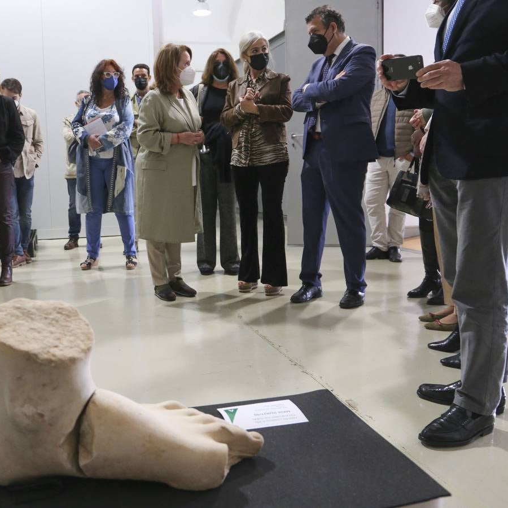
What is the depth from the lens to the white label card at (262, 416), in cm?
178.6
